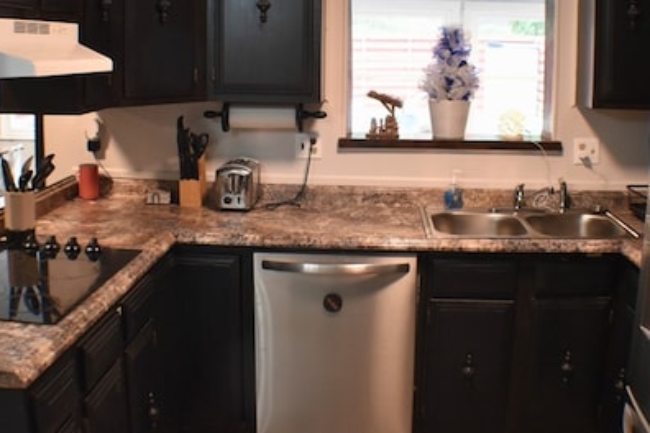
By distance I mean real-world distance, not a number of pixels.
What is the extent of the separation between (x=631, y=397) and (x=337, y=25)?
1838 mm

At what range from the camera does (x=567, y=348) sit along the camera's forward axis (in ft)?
7.93

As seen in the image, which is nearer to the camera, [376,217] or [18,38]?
[18,38]

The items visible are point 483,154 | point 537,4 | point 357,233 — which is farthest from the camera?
point 537,4

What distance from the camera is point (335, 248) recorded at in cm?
233

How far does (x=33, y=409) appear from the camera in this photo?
57.3 inches

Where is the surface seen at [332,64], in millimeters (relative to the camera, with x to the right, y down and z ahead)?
(34, -681, 2791)

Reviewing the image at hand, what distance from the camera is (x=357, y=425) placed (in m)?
2.48

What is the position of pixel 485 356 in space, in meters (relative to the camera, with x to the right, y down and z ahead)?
(0.60, 0.52, 2.42)

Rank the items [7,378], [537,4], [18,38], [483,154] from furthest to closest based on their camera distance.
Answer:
[537,4]
[483,154]
[18,38]
[7,378]

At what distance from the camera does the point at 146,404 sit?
2.16m

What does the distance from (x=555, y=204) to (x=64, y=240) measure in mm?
2010

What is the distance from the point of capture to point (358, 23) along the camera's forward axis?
363 cm

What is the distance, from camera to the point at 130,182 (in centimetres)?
292

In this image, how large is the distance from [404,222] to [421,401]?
0.68 meters

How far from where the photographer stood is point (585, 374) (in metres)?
2.44

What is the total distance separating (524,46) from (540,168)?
125cm

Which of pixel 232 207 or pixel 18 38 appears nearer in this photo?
pixel 18 38

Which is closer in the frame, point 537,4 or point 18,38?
point 18,38

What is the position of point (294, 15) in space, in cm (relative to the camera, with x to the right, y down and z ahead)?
(-12, -81, 249)

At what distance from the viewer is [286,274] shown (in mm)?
2346

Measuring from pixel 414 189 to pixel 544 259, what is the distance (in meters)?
0.73

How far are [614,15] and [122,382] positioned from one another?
2.28 m
